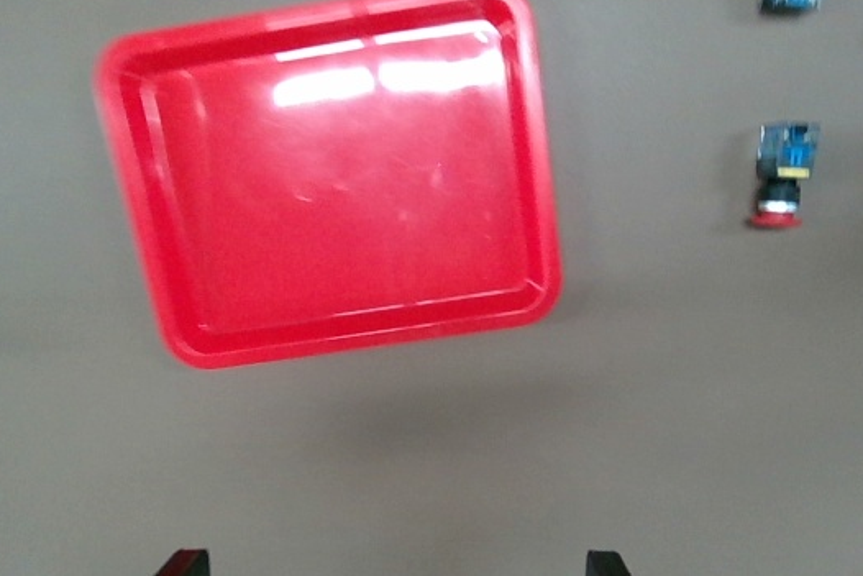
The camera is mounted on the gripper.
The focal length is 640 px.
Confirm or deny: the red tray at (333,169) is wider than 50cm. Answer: No
